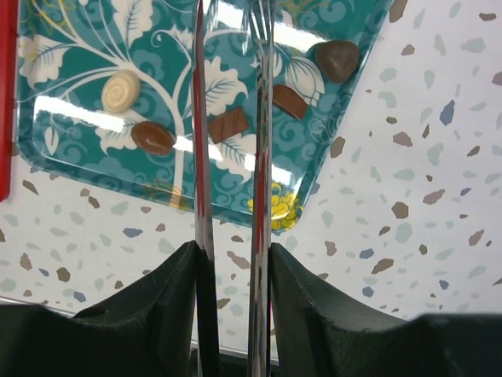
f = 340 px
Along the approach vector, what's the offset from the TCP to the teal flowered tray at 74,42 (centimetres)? Something like 19.6 cm.
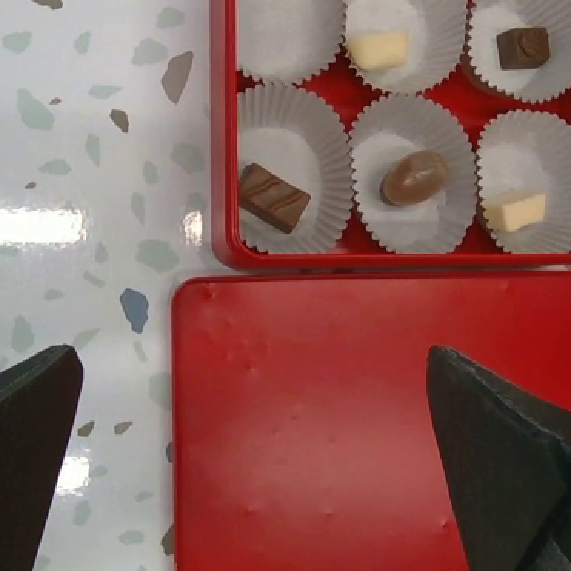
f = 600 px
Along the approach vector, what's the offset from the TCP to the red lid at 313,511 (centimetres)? Something like 2.5 cm.
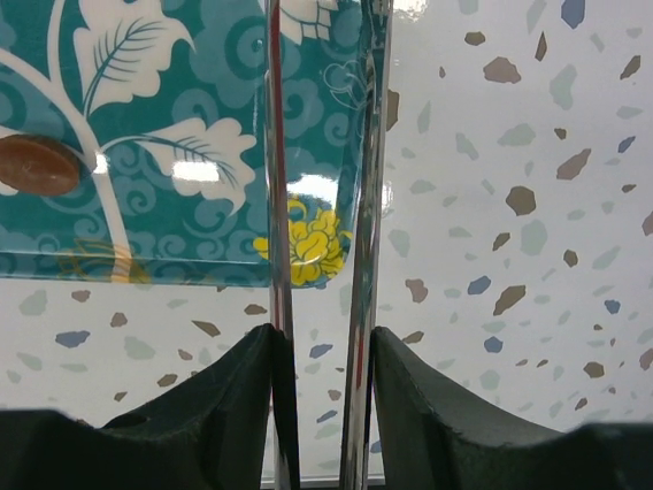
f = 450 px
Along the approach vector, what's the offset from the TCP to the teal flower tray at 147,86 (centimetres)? Something like 11.8 cm.
